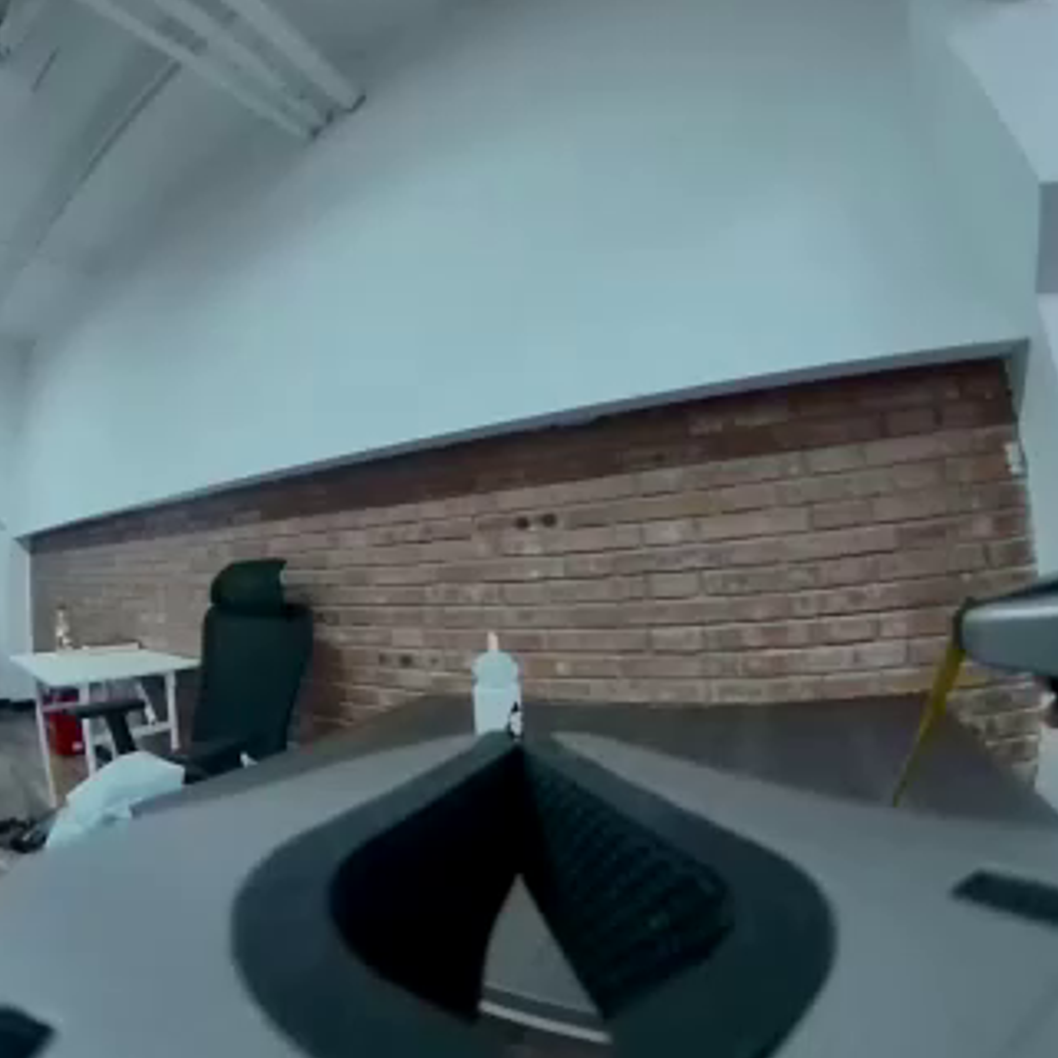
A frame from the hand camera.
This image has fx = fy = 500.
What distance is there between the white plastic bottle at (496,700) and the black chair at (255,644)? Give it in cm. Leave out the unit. 94.7
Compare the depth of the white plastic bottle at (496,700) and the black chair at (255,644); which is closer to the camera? white plastic bottle
